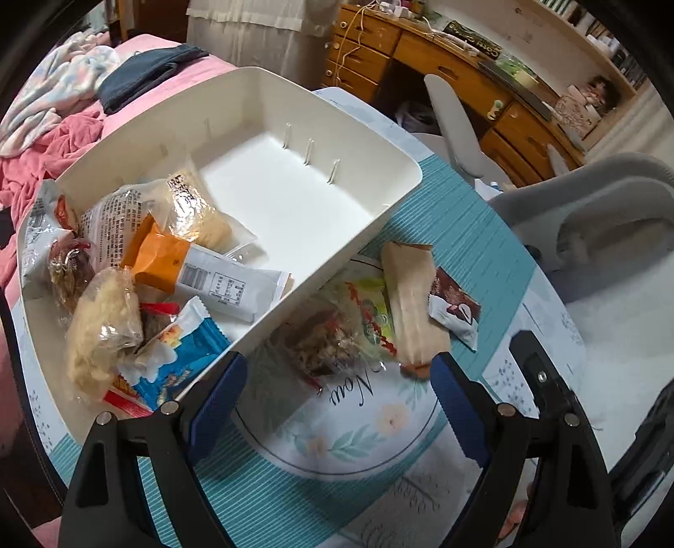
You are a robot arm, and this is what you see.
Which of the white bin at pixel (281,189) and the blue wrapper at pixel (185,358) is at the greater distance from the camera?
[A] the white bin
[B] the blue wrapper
A
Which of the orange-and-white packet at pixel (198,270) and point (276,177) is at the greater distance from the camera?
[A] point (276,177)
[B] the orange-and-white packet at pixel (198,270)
A
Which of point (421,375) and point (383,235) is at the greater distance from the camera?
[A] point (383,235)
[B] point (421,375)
A
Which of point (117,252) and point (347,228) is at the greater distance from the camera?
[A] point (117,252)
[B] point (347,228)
B
